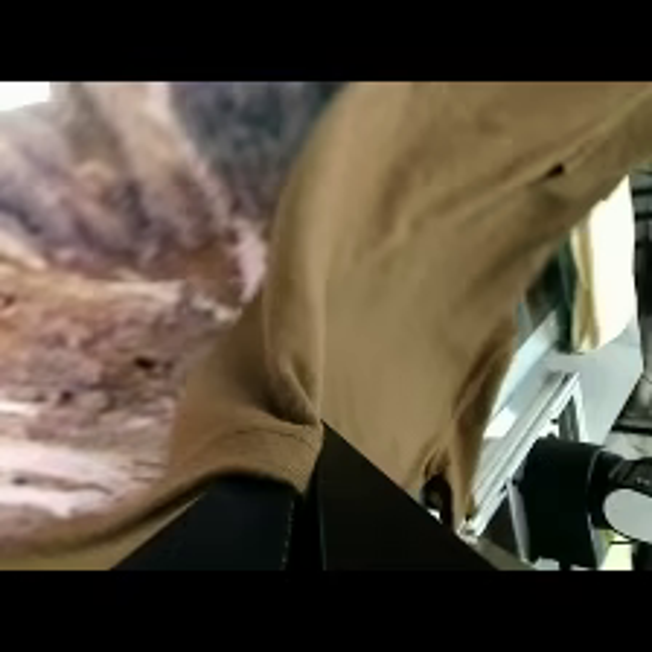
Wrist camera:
The depth of pixel (x=615, y=376) is 106 cm.
Pixel (x=569, y=298) appears at a camera distance of 92 cm.
The distance between the lens and pixel (x=48, y=149) is 36 cm.
